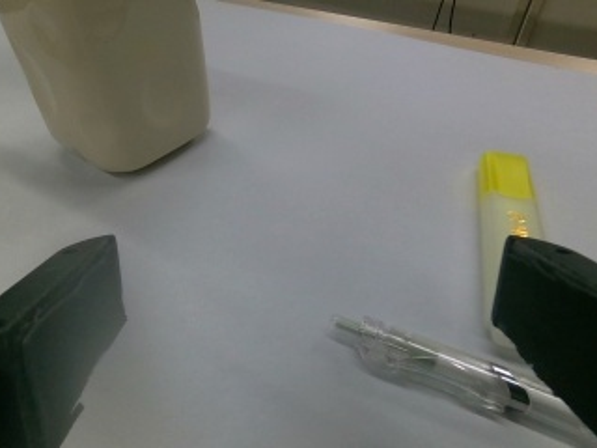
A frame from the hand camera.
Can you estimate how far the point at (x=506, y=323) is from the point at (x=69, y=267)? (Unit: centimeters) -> Roughly 8.9 centimeters in a straight line.
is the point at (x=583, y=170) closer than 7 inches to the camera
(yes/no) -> No.
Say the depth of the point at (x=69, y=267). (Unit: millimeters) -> The depth is 68 millimeters.
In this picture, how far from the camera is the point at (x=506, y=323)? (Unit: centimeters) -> It's roughly 9.1 centimeters from the lens.
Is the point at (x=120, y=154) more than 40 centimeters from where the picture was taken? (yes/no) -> No.
